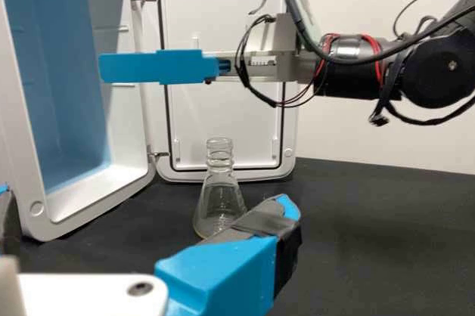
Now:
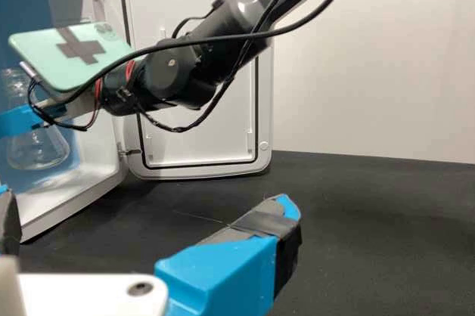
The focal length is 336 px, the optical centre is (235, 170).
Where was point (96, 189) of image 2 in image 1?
[126, 189]
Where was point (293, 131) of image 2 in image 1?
[317, 138]
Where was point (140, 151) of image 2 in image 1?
[168, 154]
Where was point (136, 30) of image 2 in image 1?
[170, 42]
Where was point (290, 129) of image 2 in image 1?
[313, 137]
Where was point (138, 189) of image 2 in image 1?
[165, 190]
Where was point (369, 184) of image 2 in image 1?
[394, 195]
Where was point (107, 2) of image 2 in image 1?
[144, 11]
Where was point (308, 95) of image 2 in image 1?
[334, 103]
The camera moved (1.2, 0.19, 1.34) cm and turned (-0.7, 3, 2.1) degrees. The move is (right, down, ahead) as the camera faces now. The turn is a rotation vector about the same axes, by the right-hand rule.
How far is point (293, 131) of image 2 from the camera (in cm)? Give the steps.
Match in image 1: (317, 138)
Lens distortion: small
With the camera's turn undone = (317, 138) rotated by (0.7, -3, -2.1) degrees = (297, 132)
Parallax in x = 297 − 293 = 4 px, too small to triangulate
Depth ≈ 79.7 cm
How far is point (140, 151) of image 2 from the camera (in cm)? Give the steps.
Match in image 1: (168, 154)
Lens distortion: small
With the camera's turn undone = (168, 154) rotated by (0.7, -3, -2.1) degrees = (149, 152)
Parallax in x = 149 − 140 = 9 px, too small to triangulate
Depth ≈ 62.4 cm
